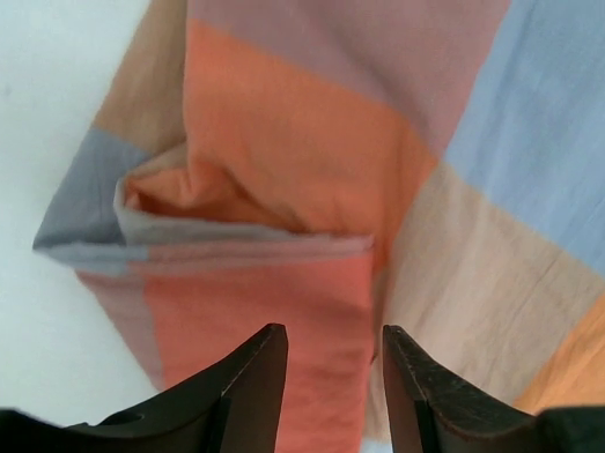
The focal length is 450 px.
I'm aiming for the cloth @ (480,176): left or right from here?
The cloth? right.
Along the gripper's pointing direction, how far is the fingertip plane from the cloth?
I'd say 0.054 m.
